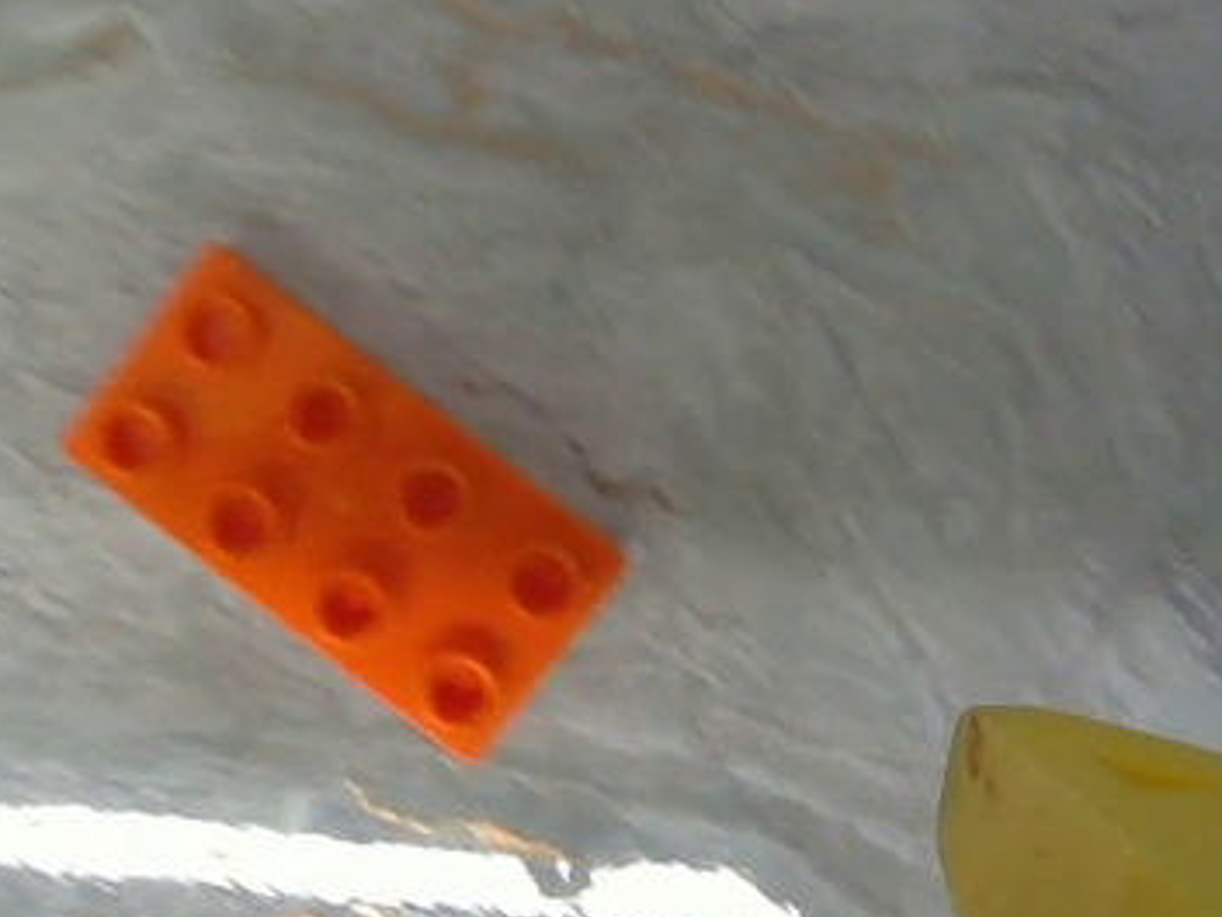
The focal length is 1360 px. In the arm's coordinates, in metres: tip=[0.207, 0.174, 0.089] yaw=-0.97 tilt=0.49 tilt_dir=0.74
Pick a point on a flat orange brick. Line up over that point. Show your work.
Flat orange brick: at (345, 543)
Spot straight below the gripper: (482, 599)
Gap right in the picture: about -0.016 m
Gap up in the picture: about 0.006 m
Picture right, in the arm's axes = (cos(yaw), sin(yaw)) = (cos(-0.97), sin(-0.97)) = (0.565, -0.825)
Picture up, in the arm's axes = (-sin(yaw), cos(yaw)) = (0.825, 0.565)
Move = gap right * picture right + gap up * picture up = -0.016 * (0.565, -0.825) + 0.006 * (0.825, 0.565) = (-0.004, 0.017) m
Goal = tip + move = (0.207, 0.174) + (-0.004, 0.017) = (0.203, 0.191) m
Length of the move = sqrt((-0.004)^2 + 0.017^2) = 0.017 m
Lined up before moving (within 0.02 m)? 0.017 < 0.02, so yes
